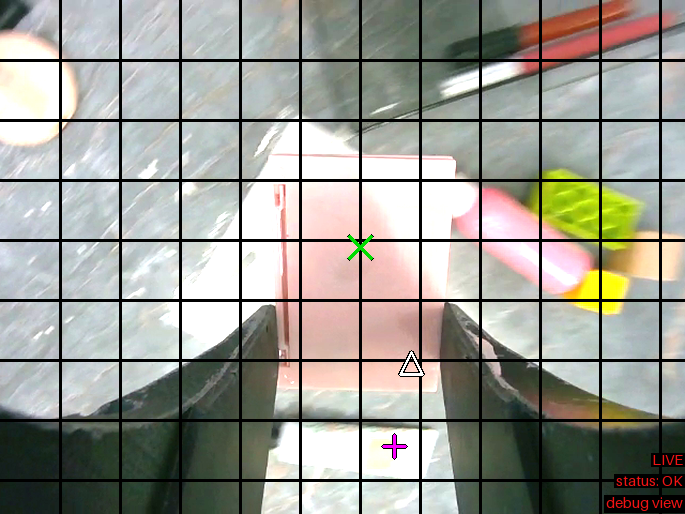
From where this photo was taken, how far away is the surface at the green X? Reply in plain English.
Relative to the camera, the surface at the green X sits at a depth of 13.2 cm.
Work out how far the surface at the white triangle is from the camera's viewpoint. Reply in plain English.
Seen from the camera, the surface at the white triangle lies at a depth of 14.2 cm.
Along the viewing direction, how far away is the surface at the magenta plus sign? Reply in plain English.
The surface at the magenta plus sign has a depth from the camera of 31.2 cm.
